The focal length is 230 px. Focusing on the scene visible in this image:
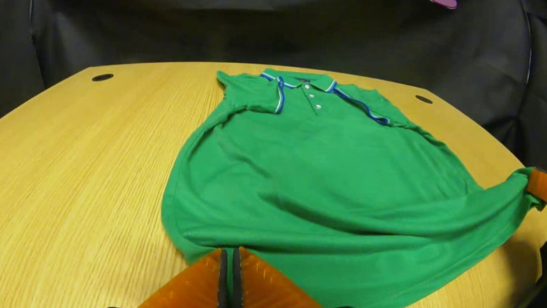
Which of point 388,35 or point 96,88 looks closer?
point 96,88

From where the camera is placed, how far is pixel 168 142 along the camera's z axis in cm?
22.4

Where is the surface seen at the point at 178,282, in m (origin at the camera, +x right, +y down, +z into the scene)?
(-0.044, 0.074, 0.087)

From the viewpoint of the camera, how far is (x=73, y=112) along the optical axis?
25.1 cm

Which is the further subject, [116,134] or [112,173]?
[116,134]

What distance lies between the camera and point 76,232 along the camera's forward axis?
11.3cm

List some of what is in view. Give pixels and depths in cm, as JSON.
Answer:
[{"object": "green shirt", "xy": [325, 186], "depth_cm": 20.2}, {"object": "wooden bench", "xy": [47, 186], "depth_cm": 13.4}]

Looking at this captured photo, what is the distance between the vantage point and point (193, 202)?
166mm

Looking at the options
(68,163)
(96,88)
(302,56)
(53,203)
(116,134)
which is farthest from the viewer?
(302,56)

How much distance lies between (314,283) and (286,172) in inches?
4.56

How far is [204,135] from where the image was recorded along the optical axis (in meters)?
0.238

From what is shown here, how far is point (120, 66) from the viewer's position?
46.3 centimetres

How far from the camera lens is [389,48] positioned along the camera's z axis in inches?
22.12

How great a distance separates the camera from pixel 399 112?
1.180ft

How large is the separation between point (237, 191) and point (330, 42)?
1.862ft

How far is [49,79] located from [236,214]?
0.880 meters

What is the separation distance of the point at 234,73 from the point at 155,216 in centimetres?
38.9

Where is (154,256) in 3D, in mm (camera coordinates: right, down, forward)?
(-79, 81, 123)
